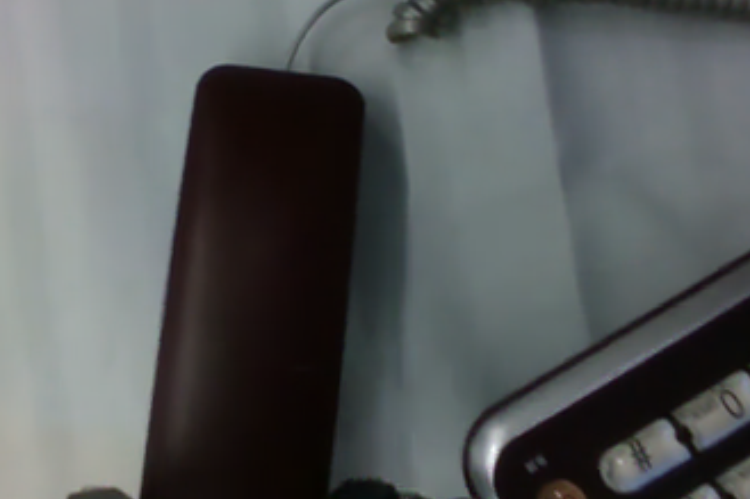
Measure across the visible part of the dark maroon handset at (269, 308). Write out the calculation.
True span ≈ 4.5 cm
Edge pixels: (168, 295), (344, 318)
Apparent span = sqrt((344 - 168)^2 + (318 - 295)^2) = 177 px
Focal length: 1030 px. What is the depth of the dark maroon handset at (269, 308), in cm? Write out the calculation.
Distance = focal length * true span / apparent span = 1030 * 4.5 / 177 = 26.2 cm
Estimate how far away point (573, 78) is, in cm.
29.3
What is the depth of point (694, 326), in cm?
26.1
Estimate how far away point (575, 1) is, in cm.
28.5
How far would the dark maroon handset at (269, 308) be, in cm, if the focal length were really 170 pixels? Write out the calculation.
Distance = focal length * true span / apparent span = 170 * 4.5 / 177 = 4.3 cm
